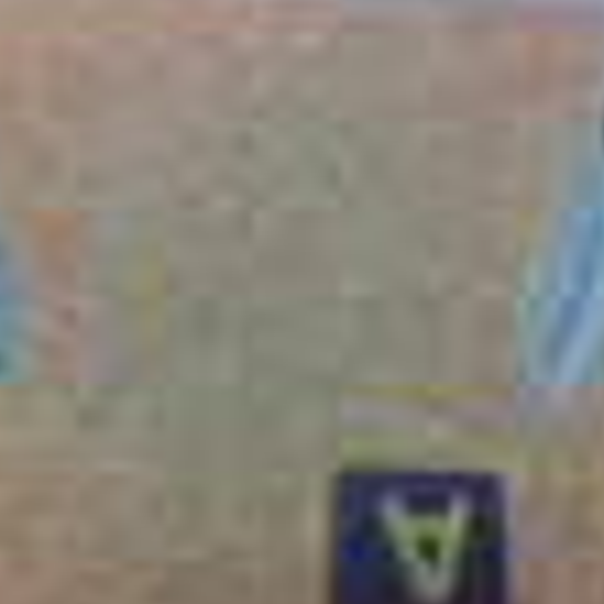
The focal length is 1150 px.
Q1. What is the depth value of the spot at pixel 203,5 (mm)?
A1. 434

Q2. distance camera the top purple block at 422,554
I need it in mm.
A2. 225

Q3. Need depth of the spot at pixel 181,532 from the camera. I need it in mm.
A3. 305

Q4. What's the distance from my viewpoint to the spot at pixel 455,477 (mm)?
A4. 235

